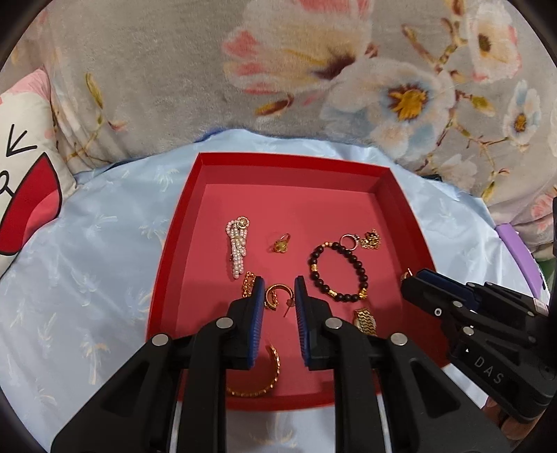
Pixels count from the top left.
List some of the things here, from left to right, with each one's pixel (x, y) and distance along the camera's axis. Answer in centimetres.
1. pearl bracelet: [236, 229]; 21.4 cm
2. gold chain: [248, 283]; 19.1 cm
3. gold hoop earring: [271, 299]; 18.4 cm
4. gold bangle: [273, 354]; 15.2 cm
5. red tray: [292, 205]; 25.4 cm
6. black bead bracelet: [314, 275]; 19.8 cm
7. gold bangle: [363, 319]; 17.2 cm

